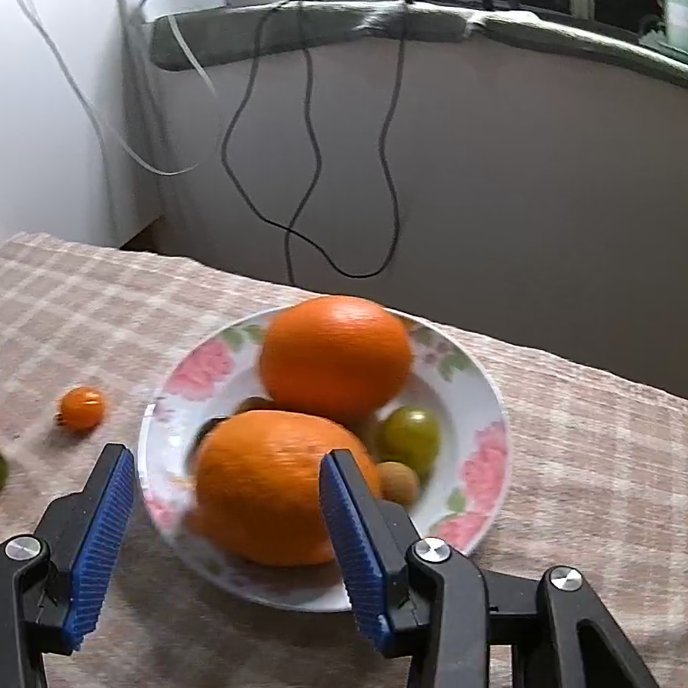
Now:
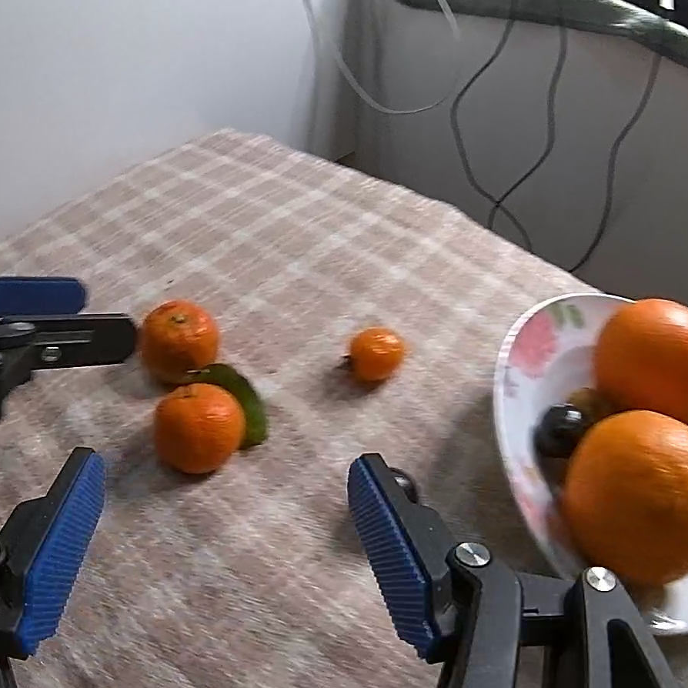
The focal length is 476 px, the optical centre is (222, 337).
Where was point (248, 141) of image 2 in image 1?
[30, 242]
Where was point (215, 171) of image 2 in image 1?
[2, 277]
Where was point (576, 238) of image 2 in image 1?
[374, 241]
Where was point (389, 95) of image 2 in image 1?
[177, 156]
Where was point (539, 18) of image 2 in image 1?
[287, 46]
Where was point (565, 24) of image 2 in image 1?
[310, 43]
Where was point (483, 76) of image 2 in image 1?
[247, 117]
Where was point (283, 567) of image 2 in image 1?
hidden
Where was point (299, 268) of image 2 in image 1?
[47, 349]
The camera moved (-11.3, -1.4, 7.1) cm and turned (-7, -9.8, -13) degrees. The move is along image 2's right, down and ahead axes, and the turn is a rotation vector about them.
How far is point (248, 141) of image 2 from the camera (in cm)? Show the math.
In image 1: (30, 242)
Lens distortion: too large to triangulate
Estimated depth ≈ 41.6 cm
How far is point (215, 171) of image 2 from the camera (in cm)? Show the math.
In image 1: (2, 277)
Lens distortion: too large to triangulate
Estimated depth ≈ 37.9 cm
